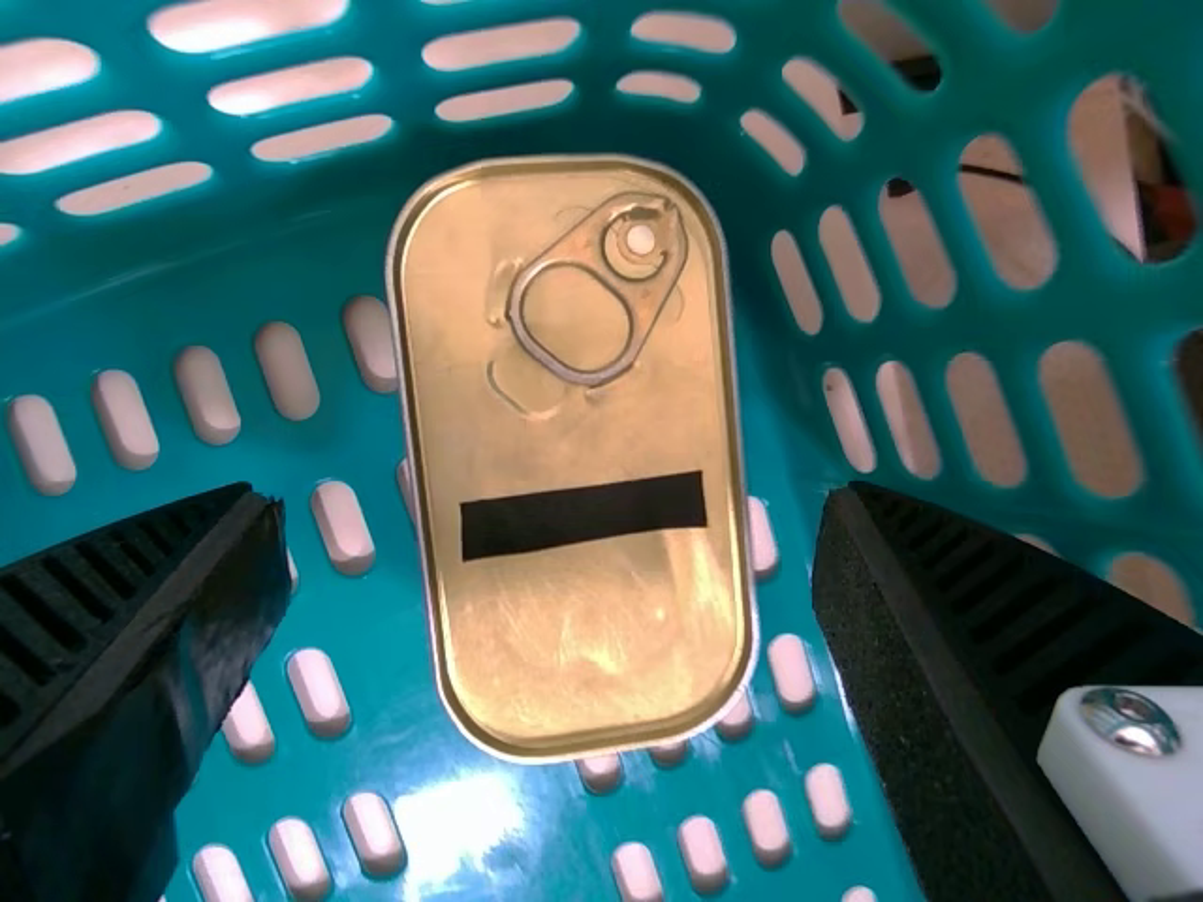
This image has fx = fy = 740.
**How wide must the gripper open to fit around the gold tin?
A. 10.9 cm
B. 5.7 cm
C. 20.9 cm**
B

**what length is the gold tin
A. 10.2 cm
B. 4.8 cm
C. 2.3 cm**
A

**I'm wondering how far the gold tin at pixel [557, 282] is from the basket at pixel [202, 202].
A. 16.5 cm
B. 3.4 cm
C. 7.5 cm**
C

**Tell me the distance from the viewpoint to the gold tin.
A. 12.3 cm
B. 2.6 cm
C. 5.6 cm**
A

